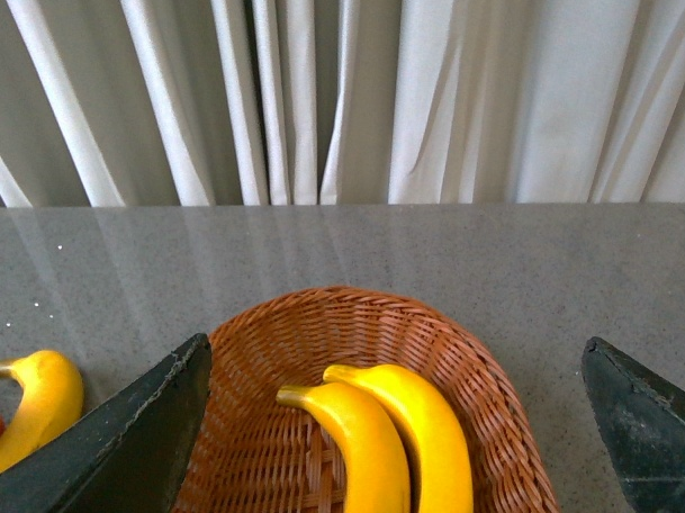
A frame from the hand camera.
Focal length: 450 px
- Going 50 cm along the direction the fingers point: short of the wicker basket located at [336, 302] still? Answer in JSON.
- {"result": false}
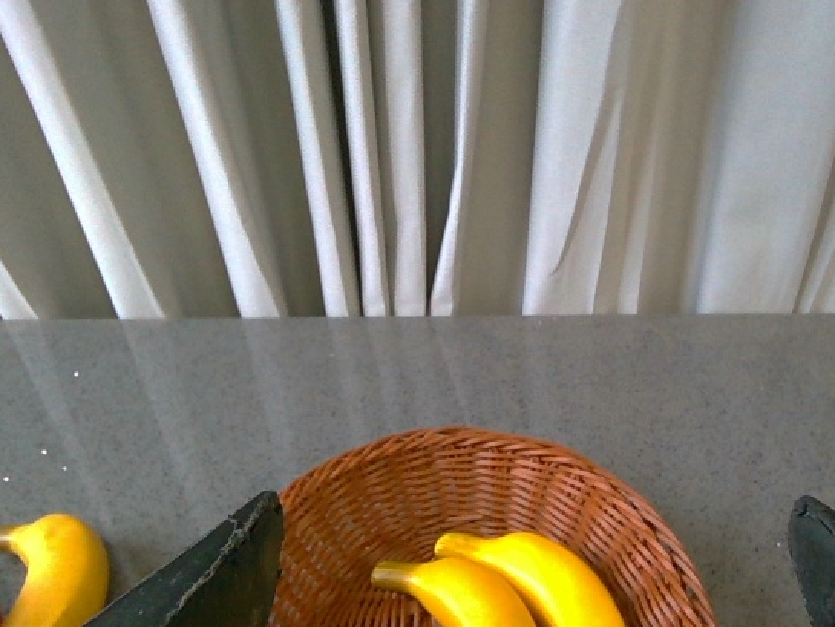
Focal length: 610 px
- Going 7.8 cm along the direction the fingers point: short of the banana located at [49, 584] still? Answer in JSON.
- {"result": true}
